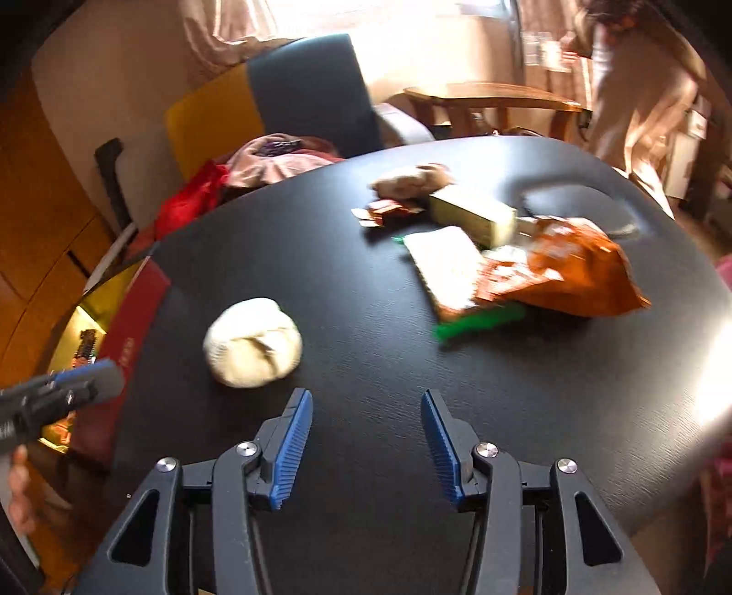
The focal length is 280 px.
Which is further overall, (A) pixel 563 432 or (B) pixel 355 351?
(B) pixel 355 351

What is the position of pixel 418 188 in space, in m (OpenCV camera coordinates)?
(0.054, -0.134, 0.259)

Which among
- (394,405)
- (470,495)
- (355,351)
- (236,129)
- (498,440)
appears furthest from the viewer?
(236,129)

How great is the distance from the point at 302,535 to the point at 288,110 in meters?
1.06

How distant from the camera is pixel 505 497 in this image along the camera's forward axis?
2.15 inches

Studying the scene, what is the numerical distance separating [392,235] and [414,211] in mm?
34

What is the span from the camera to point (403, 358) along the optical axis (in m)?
0.18

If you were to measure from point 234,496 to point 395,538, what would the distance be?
0.10 m

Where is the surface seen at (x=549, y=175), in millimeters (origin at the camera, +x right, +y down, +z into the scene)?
(251, -197, 285)

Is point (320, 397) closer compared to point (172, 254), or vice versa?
point (320, 397)

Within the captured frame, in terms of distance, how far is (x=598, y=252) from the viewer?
12.0cm

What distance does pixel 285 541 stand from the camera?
0.12m

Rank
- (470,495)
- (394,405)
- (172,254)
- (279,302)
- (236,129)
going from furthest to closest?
(236,129) → (172,254) → (279,302) → (394,405) → (470,495)

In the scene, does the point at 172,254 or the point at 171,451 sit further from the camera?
the point at 172,254

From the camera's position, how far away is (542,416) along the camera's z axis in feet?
0.43

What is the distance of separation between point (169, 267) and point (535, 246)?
19.09 inches

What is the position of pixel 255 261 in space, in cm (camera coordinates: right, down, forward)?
(-12.4, -6.7, 29.7)

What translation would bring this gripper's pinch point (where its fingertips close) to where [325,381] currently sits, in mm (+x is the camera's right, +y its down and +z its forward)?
(-27, 3, 52)

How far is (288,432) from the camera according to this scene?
0.287ft

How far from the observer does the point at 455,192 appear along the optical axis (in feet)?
0.76

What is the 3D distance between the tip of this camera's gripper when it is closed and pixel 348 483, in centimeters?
5.5

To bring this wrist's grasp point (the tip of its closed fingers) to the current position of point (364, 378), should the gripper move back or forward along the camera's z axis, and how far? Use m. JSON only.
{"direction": "forward", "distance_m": 0.047}

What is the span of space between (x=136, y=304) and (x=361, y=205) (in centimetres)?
29.7

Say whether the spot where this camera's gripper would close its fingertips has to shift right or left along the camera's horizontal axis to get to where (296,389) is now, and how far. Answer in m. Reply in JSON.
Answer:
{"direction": "left", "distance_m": 0.030}

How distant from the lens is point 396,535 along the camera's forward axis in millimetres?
113

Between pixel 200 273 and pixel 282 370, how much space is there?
0.24 m

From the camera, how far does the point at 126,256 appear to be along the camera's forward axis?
2.293 feet
